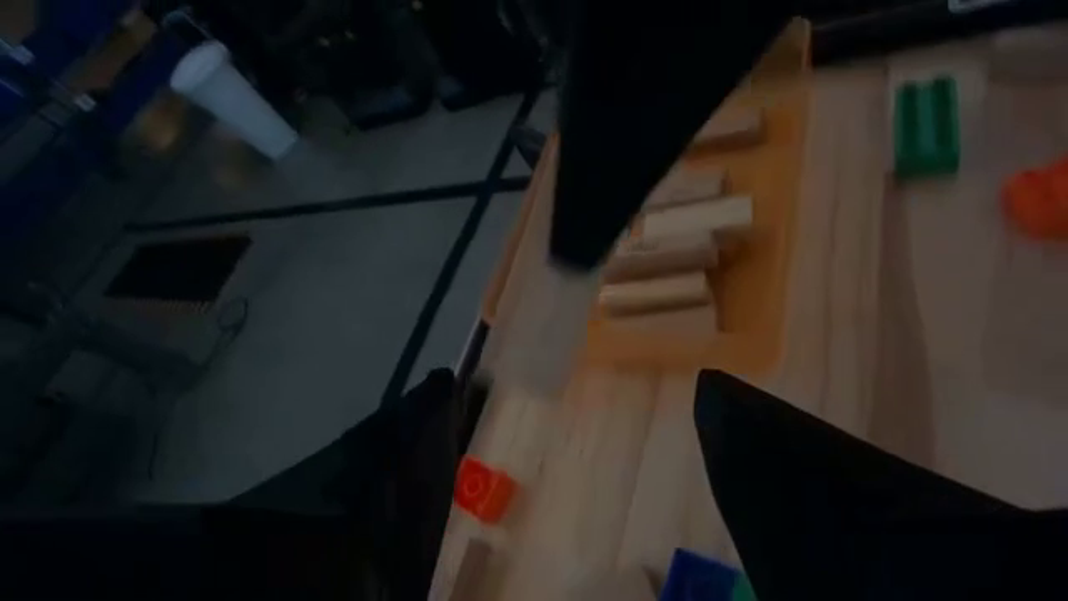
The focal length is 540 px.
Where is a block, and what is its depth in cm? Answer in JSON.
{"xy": [484, 491], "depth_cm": 34.1}
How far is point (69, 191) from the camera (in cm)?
343.2
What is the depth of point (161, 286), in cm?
297.9
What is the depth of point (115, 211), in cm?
381.2
